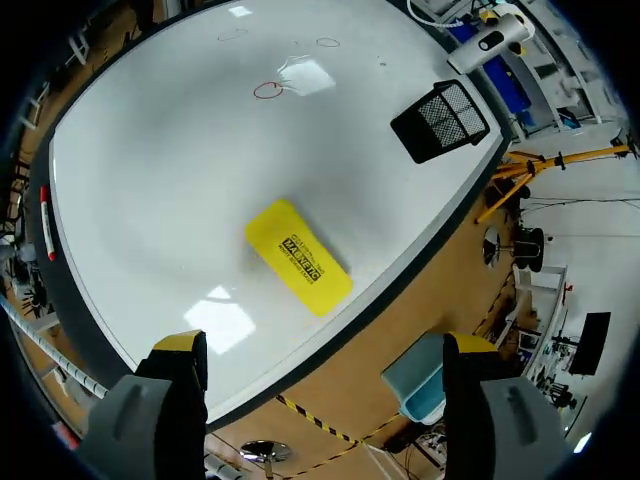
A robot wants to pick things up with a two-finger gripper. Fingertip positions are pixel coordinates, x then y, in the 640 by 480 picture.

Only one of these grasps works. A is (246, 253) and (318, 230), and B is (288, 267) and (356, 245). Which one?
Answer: A

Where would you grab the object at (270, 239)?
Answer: [[270, 282], [324, 235]]

